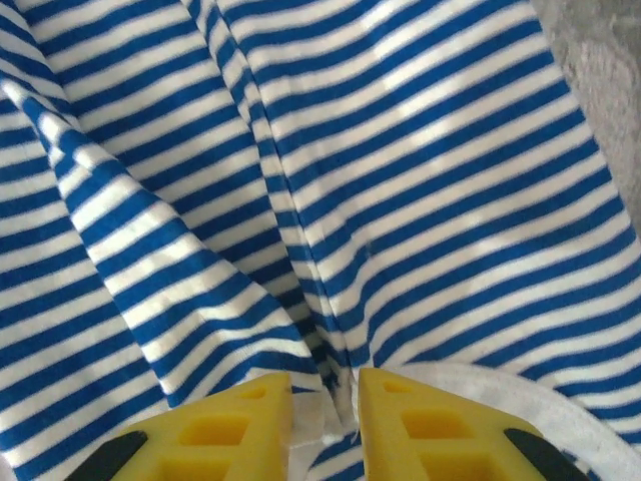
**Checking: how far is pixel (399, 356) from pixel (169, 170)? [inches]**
Around 3 inches

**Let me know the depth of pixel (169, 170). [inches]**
Around 4 inches

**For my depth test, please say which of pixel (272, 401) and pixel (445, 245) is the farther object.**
Pixel (445, 245)

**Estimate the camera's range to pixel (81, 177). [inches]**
Around 4 inches

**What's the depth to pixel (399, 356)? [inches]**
Around 5 inches

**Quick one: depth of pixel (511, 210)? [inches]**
Around 5 inches

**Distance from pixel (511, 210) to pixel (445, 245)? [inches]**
Around 1 inch

